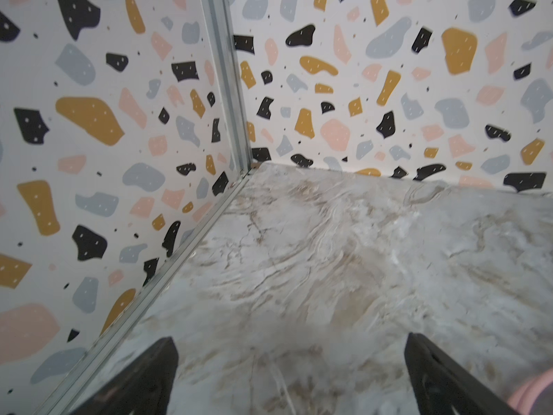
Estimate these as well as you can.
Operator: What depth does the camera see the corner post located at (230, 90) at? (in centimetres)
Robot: 45.0
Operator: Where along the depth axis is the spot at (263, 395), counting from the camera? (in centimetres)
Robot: 18.9
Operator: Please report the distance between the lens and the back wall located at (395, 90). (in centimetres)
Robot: 37.8
